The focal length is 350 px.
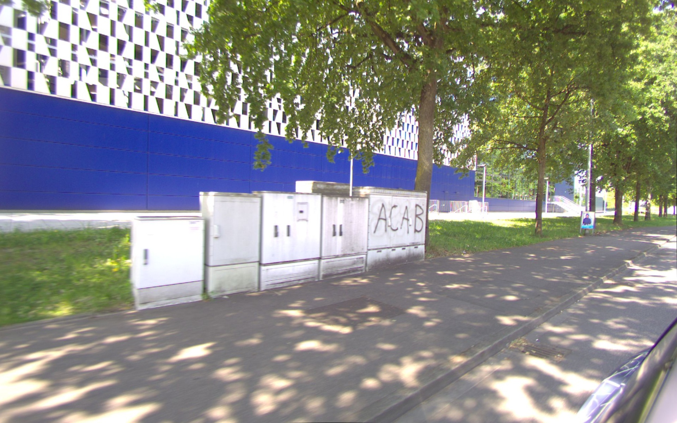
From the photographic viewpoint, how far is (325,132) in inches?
434

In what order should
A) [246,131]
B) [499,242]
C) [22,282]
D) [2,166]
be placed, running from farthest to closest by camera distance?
[246,131] → [2,166] → [499,242] → [22,282]

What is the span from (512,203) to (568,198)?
58.9ft

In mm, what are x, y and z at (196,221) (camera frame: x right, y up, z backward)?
(-1801, -182, -4596)

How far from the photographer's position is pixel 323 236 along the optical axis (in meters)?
6.11

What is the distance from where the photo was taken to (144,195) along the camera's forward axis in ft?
57.3

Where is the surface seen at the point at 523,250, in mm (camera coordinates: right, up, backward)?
(5973, -1309, -11018)

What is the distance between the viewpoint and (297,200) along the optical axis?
5.71 m

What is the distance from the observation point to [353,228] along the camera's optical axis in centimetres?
655

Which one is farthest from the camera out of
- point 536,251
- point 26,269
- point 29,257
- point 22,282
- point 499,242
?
point 499,242

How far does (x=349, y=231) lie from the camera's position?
254 inches

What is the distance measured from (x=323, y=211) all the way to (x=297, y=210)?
0.60 meters

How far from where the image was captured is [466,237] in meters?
14.0

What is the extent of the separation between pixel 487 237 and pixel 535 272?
6825mm

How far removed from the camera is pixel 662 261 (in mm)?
10243

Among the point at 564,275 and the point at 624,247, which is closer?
the point at 564,275

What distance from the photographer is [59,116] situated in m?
15.1

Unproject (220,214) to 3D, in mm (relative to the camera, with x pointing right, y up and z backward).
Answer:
(-1569, -87, -4834)

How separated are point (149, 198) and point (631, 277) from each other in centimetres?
1880

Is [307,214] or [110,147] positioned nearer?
[307,214]

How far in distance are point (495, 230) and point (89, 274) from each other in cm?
1593

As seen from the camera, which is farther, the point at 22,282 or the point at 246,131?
the point at 246,131

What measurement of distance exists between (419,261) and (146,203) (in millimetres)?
14927
